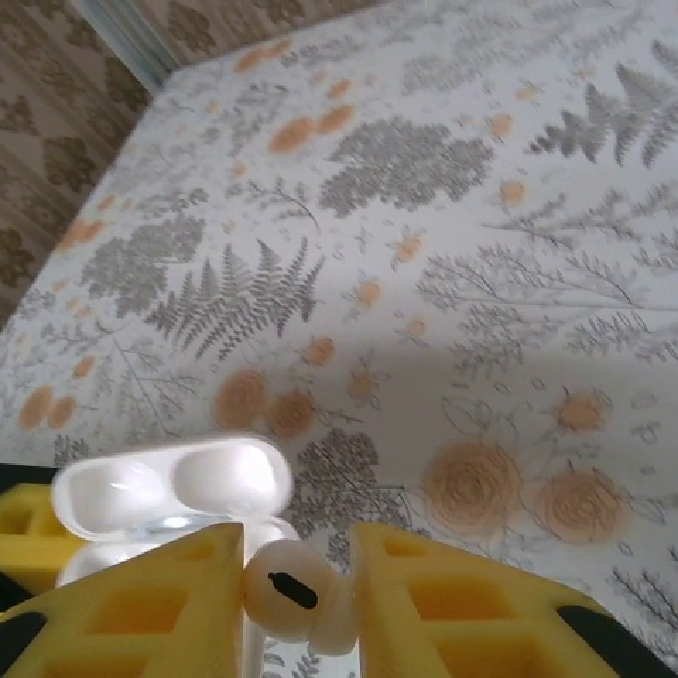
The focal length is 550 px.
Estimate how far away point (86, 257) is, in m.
0.544
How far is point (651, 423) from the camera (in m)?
0.207
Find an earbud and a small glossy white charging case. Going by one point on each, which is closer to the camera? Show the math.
Earbud: pixel (298, 599), depth ≈ 8.8 cm
Small glossy white charging case: pixel (116, 500), depth ≈ 13.7 cm
Compare the depths: 8.8 < 13.7
Closer to the camera: earbud
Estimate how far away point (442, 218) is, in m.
0.318
